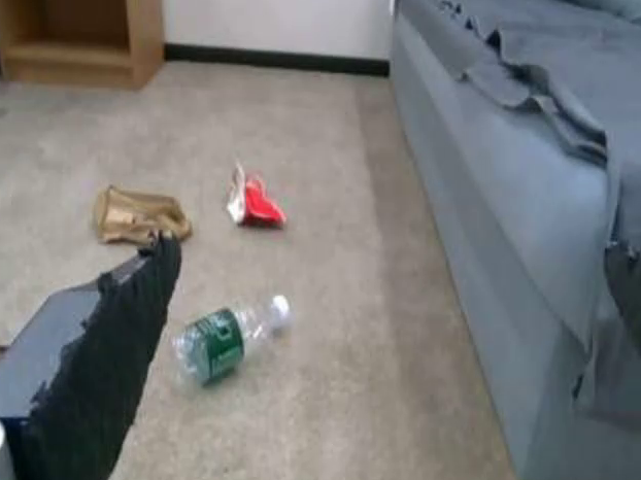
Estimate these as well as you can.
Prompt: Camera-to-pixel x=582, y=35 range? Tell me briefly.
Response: Depth: 87.2 centimeters.

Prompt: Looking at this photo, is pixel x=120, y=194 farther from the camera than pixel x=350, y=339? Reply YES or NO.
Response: YES.

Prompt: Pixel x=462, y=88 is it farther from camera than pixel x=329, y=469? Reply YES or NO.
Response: YES.

